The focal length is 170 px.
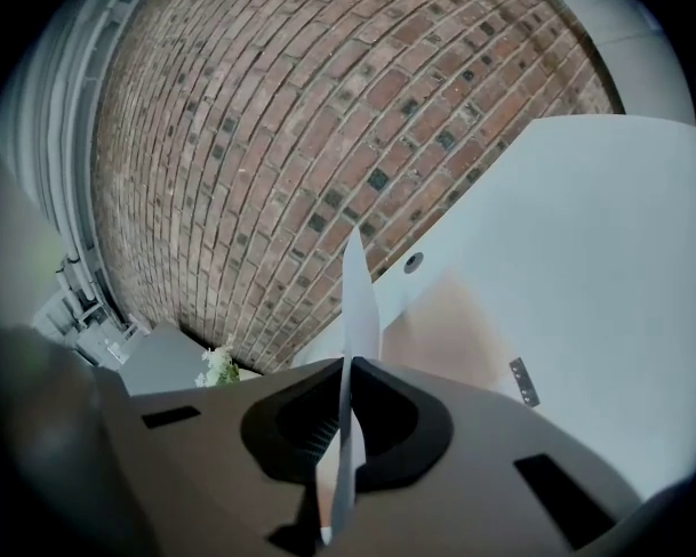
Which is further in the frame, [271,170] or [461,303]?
[271,170]

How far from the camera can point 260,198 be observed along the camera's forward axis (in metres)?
0.42

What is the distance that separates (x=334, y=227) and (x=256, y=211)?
230 millimetres

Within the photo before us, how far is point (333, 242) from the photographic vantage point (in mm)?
471

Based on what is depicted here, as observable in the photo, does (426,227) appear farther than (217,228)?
No

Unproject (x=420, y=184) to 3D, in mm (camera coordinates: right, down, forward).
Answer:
(172, -226, 363)

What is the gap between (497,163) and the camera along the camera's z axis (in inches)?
10.48

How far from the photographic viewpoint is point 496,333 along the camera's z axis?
150 mm

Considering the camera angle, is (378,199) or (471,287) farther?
(378,199)

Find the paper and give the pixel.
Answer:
(360,304)

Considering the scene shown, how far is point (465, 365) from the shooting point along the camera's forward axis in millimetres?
160

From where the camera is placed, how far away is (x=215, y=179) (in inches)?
15.44

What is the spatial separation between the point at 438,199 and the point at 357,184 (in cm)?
20.4

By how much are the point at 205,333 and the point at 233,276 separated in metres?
0.63

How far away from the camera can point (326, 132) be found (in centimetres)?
32.2

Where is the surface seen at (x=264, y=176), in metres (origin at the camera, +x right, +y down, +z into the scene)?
(-0.218, -0.265, 0.385)

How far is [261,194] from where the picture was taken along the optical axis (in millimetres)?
413

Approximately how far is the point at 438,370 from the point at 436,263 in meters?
0.20
